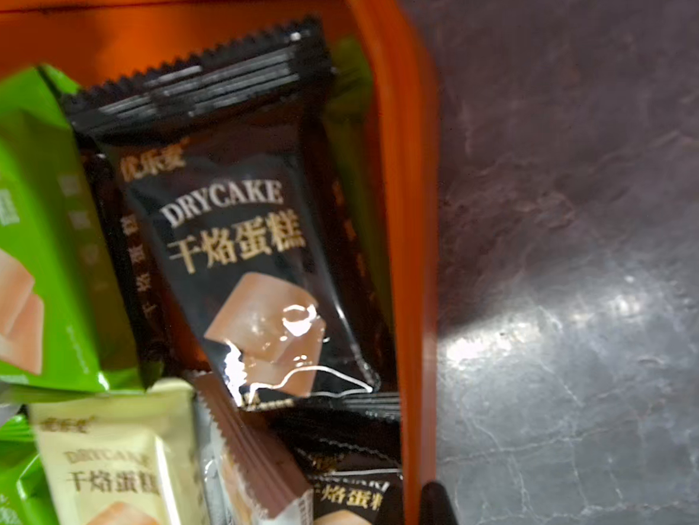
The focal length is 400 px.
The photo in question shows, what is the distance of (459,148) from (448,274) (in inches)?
1.30

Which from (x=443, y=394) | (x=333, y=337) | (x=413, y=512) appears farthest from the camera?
(x=443, y=394)

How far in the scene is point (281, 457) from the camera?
0.370ft

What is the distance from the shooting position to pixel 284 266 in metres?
0.10

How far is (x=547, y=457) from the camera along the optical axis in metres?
0.12

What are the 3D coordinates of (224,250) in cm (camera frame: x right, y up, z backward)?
(-2.8, 0.2, -9.8)

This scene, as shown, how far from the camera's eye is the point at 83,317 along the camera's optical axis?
109mm

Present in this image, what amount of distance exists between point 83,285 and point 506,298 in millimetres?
110

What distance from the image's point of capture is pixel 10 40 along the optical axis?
12.8cm

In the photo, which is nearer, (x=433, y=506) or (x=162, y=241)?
(x=433, y=506)

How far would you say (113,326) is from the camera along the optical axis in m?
0.11

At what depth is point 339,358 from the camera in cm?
10.0

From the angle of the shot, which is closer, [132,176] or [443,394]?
[132,176]

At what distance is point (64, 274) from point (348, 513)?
0.09 metres

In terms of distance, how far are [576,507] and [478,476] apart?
0.119 feet

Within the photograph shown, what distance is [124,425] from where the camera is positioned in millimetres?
125

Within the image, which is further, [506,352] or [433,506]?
[506,352]

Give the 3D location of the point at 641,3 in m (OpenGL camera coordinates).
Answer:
(0.064, 0.053, -0.081)

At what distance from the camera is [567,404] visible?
0.383 ft

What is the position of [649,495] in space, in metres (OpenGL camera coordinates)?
(0.102, -0.074, -0.119)

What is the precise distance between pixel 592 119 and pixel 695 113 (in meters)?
0.02

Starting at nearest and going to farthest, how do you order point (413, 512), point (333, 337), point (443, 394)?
point (413, 512)
point (333, 337)
point (443, 394)

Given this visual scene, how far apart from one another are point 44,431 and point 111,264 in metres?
0.06
